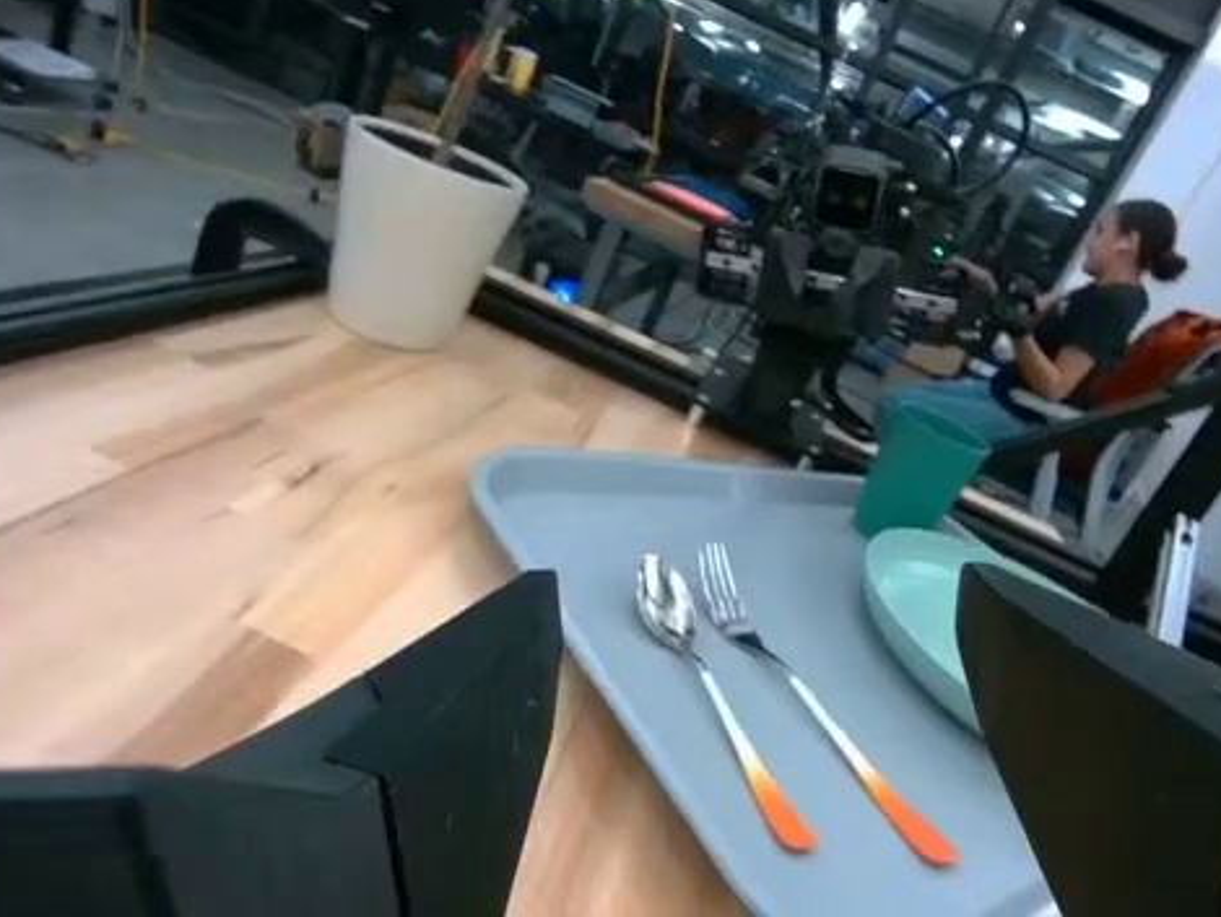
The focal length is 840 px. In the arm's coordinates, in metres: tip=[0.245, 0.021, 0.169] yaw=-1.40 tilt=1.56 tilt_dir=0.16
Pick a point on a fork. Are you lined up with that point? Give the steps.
Fork: at (728, 614)
Going straight down, the gripper lands: below the image
Error right in the image ≈ 0.096 m
Error up in the image ≈ 0.319 m
Image right, in the arm's axes = (cos(yaw), sin(yaw)) = (cos(-1.40), sin(-1.40)) = (0.170, -0.985)
Image up, in the arm's axes = (-sin(yaw), cos(yaw)) = (0.985, 0.170)
Move = error right · image right + error up · image up = 0.096 · (0.170, -0.985) + 0.319 · (0.985, 0.170) = (0.331, -0.040) m
Target = tip + move = (0.245, 0.021) + (0.331, -0.040) = (0.576, -0.019) m
Length of the move = √(0.331² + (-0.040)²) = 0.333 m
Lined up (within 0.02 m)? 0.333 ≥ 0.02, so no
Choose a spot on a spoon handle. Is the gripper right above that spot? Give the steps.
Spoon handle: at (791, 829)
Going straight down, the gripper lands: below the image
Error right in the image ≈ 0.117 m
Error up in the image ≈ 0.172 m
Image right, in the arm's axes = (cos(yaw), sin(yaw)) = (cos(-1.40), sin(-1.40)) = (0.170, -0.985)
Image up, in the arm's axes = (-sin(yaw), cos(yaw)) = (0.985, 0.170)
Move = error right · image right + error up · image up = 0.117 · (0.170, -0.985) + 0.172 · (0.985, 0.170) = (0.189, -0.086) m
Target = tip + move = (0.245, 0.021) + (0.189, -0.086) = (0.434, -0.065) m
Length of the move = √(0.189² + (-0.086)²) = 0.208 m
Lined up (within 0.02 m)? 0.208 ≥ 0.02, so no
